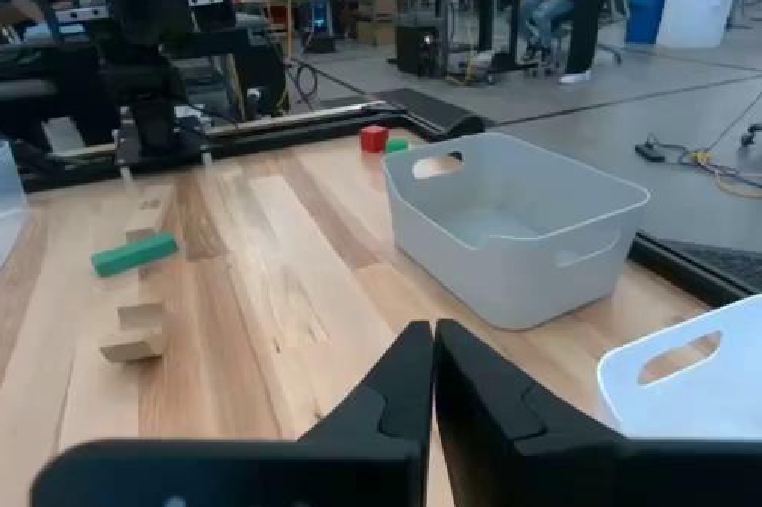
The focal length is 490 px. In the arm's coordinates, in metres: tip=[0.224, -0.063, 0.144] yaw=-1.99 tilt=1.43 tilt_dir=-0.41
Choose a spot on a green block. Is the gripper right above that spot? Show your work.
Green block: at (129, 256)
Where the gripper would land: below the image
Error right in the image ≈ -0.258 m
Error up in the image ≈ 0.308 m
Image right, in the arm's axes = (cos(yaw), sin(yaw)) = (cos(-1.99), sin(-1.99)) = (-0.407, -0.913)
Image up, in the arm's axes = (-sin(yaw), cos(yaw)) = (0.913, -0.407)
Move = error right × image right + error up × image up = -0.258 × (-0.407, -0.913) + 0.308 × (0.913, -0.407) = (0.386, 0.110) m
Target = tip + move = (0.224, -0.063) + (0.386, 0.110) = (0.610, 0.047) m
Distance to move = √(0.386² + 0.110²) = 0.401 m
Lined up (within 0.02 m)? 0.401 ≥ 0.02, so no
